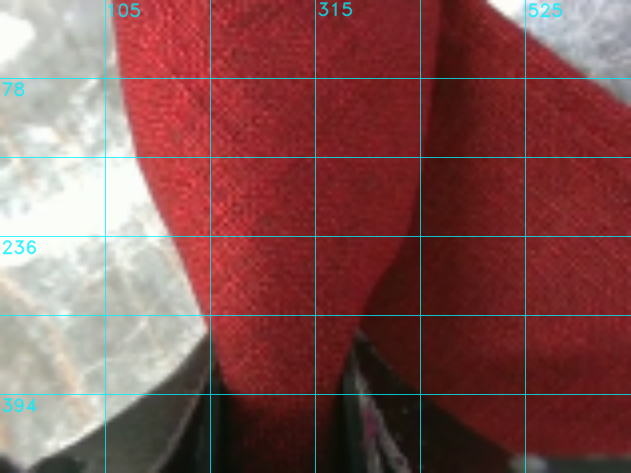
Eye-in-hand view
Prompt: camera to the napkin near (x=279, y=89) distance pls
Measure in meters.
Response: 0.102

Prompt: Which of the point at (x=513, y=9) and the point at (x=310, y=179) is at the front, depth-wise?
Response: point at (x=310, y=179)

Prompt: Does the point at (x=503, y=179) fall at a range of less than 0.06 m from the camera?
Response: no

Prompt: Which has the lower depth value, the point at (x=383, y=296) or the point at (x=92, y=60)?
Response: point at (x=383, y=296)

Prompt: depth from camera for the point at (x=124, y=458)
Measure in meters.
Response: 0.078

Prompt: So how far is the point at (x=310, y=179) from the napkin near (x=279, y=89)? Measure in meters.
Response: 0.014

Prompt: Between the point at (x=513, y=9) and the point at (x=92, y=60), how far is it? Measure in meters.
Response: 0.108

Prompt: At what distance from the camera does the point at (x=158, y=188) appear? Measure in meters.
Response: 0.112

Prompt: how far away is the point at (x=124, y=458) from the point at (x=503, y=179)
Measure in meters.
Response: 0.083

